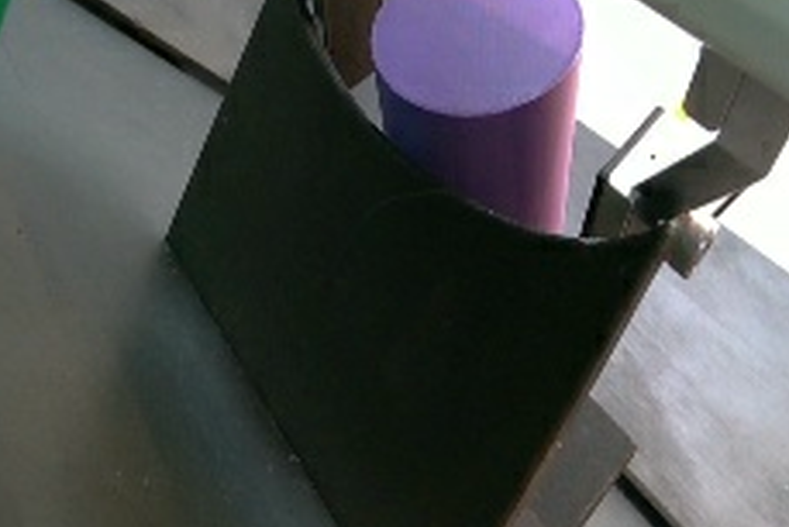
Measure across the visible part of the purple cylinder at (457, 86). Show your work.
True size ≈ 4.2 cm
Edges: (379, 80), (571, 97)
Size in pixels = √((571 - 379)² + (97 - 80)²) = 193 px
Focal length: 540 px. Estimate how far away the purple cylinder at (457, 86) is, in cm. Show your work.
Distance = focal length · true size / size in pixels = 540 · 4.2 / 193 = 11.8 cm
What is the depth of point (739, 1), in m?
0.07
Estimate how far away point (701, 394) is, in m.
0.32
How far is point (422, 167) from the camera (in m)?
0.12
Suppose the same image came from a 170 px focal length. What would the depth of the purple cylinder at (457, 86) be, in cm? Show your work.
Distance = focal length · true size / size in pixels = 170 · 4.2 / 193 = 3.7 cm
